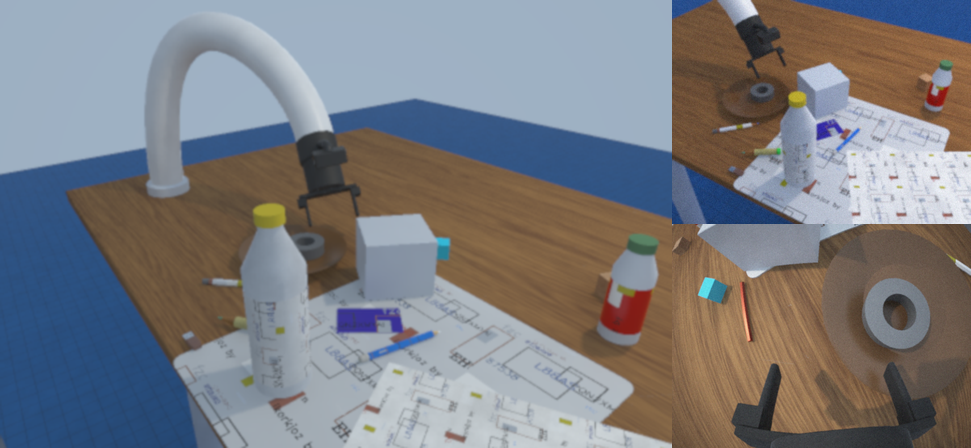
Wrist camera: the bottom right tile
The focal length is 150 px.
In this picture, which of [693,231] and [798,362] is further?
[693,231]

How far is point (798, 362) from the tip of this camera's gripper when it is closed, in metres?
0.052

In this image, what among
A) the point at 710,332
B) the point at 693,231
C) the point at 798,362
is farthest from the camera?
the point at 693,231

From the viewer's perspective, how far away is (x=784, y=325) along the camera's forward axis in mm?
150

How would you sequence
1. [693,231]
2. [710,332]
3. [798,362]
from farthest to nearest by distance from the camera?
[693,231] > [710,332] > [798,362]

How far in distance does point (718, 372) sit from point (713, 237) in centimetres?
16.1

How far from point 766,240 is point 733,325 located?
10.8 cm

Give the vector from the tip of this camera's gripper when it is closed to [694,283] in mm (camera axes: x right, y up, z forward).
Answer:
(-234, 119, 79)

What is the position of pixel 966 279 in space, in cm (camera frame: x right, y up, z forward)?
(20.0, 7.8, 12.3)

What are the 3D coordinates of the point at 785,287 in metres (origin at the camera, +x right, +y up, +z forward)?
(-0.040, 0.054, 0.154)

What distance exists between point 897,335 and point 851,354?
0.042 m

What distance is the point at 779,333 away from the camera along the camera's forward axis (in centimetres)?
15.0

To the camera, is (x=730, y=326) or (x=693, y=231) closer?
(x=730, y=326)

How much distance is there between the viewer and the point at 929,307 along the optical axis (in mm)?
127

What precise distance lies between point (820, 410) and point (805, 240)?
163 millimetres

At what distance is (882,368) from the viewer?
0.121m

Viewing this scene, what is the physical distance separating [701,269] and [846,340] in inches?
10.70

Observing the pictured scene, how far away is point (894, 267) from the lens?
0.445 ft

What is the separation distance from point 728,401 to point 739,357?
0.212ft

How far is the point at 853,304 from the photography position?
13.4 centimetres

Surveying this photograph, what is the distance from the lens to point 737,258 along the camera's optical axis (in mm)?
130

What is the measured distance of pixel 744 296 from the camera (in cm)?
15.7

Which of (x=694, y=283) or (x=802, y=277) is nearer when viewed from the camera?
(x=802, y=277)

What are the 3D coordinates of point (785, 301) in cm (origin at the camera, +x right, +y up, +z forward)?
(-3.8, 3.7, 15.3)

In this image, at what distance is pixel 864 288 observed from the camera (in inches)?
5.43
